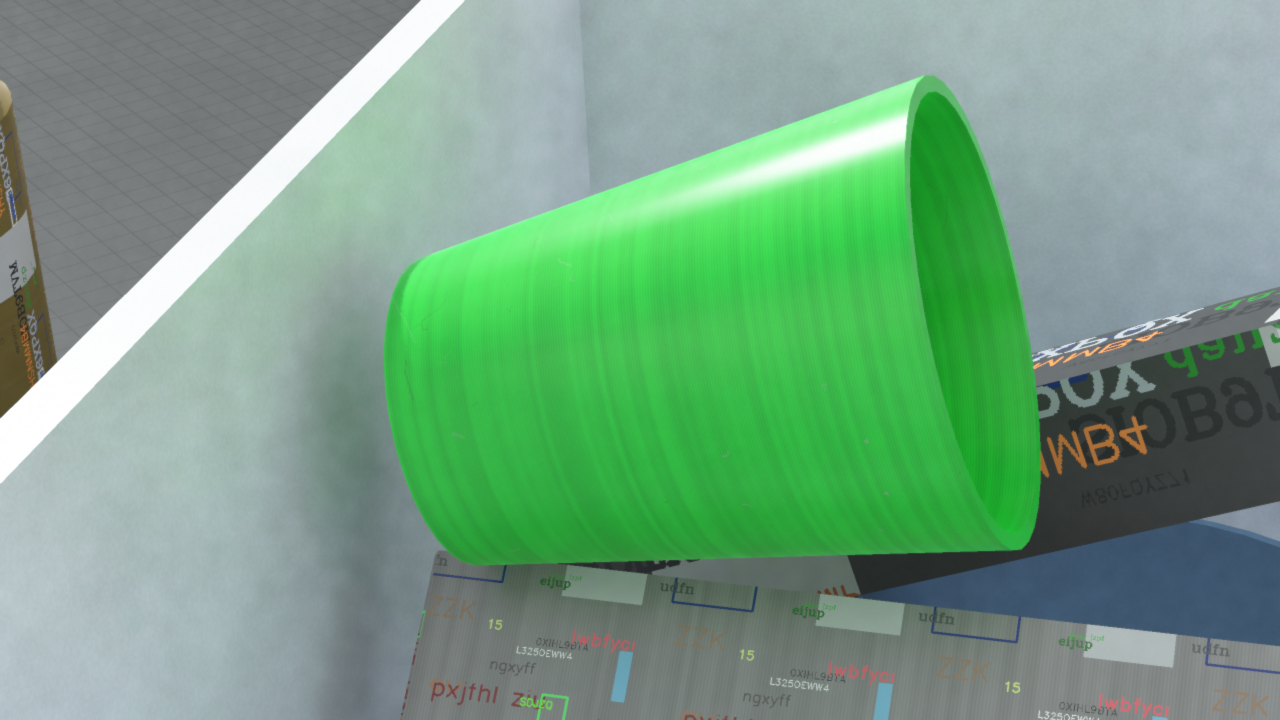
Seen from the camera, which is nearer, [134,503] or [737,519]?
[134,503]

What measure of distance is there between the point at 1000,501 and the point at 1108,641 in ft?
0.109

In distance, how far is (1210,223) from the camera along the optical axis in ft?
1.996

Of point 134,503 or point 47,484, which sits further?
point 134,503

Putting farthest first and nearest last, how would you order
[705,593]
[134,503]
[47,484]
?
[705,593], [134,503], [47,484]

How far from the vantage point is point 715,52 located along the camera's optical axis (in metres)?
0.623

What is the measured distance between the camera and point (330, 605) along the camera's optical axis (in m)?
0.501

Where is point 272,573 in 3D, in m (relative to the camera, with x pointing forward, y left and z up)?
(0.471, 0.069, -0.040)

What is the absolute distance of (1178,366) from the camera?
0.505 metres

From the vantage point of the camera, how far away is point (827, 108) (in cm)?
62.2

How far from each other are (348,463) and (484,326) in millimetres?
61

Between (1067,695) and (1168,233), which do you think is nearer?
(1067,695)

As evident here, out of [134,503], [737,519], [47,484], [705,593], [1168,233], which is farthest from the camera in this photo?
[1168,233]

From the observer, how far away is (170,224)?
0.861 m

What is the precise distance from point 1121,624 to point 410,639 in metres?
0.175

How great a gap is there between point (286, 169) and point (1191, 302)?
0.253m

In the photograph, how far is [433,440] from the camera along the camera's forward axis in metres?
0.460

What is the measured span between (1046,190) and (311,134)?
0.210 meters

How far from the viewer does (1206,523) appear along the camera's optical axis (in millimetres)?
606

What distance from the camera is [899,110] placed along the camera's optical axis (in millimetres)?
436

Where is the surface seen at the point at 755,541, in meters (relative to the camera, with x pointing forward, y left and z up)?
(0.454, -0.021, -0.033)

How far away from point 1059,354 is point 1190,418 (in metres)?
0.051

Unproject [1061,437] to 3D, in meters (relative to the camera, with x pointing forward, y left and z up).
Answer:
(0.520, -0.087, -0.016)
